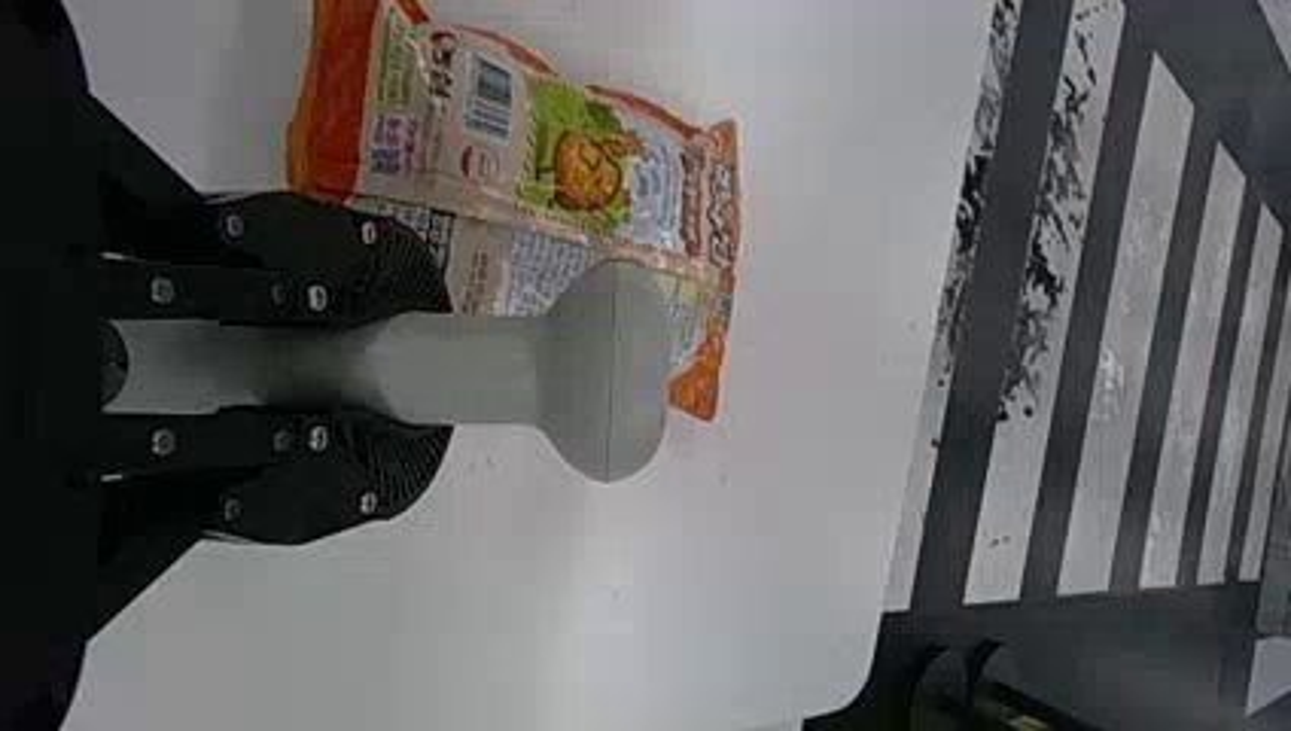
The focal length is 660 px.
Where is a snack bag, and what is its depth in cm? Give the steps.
Pixel: (543, 175)
Edges: (300, 109), (732, 276)
Apparent span = √((732 - 300)² + (276 - 109)²) = 463 px
True span ≈ 21.0 cm
Depth = focal length × true span / apparent span = 660 × 21.0 / 463 = 29.9 cm
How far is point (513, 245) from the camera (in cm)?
27.9
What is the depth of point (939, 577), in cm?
206.7
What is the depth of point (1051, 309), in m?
2.349
